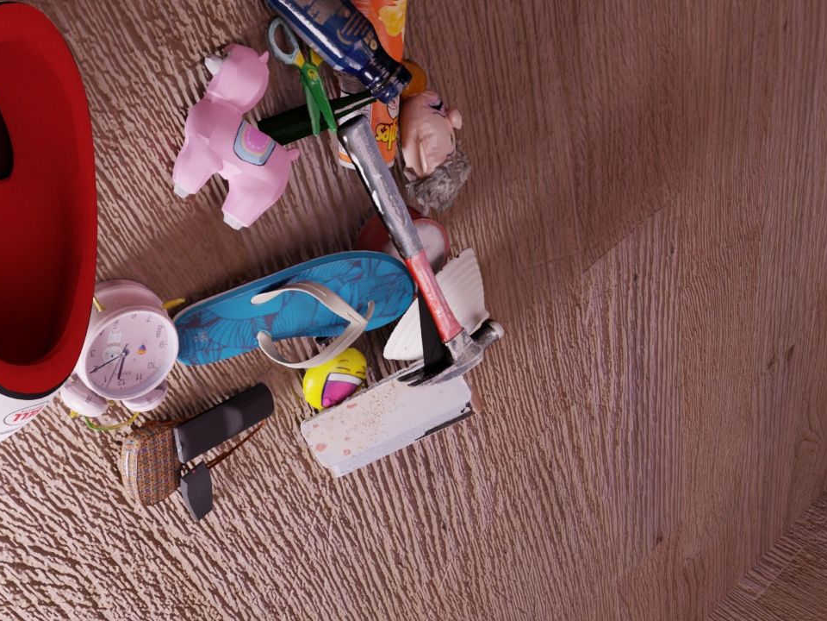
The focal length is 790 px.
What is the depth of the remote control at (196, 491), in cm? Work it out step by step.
Edges: (189, 471), (203, 517)
True span across the line of sight ≈ 5.8 cm
Span in the image = √((203 − 189)² + (517 − 471)²) = 48 px
Distance = focal length × true span ÷ span in the image = 790 × 5.8 ÷ 48 = 95.5 cm
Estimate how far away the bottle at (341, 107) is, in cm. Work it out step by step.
Edges: (267, 134), (374, 97)
True span across the line of sight ≈ 11.5 cm
Span in the image = √((374 − 267)² + (134 − 97)²) = 113 px
Distance = focal length × true span ÷ span in the image = 790 × 11.5 ÷ 113 = 80.4 cm
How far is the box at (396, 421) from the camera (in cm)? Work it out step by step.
Edges: (311, 452), (464, 378)
True span across the line of sight ≈ 21.9 cm
Span in the image = √((464 − 311)² + (452 − 378)²) = 170 px
Distance = focal length × true span ÷ span in the image = 790 × 21.9 ÷ 170 = 101.8 cm
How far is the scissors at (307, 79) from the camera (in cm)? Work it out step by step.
Edges: (278, 17), (334, 132)
True span across the line of sight ≈ 12.5 cm
Span in the image = √((334 − 278)² + (132 − 17)²) = 128 px
Distance = focal length × true span ÷ span in the image = 790 × 12.5 ÷ 128 = 77.1 cm
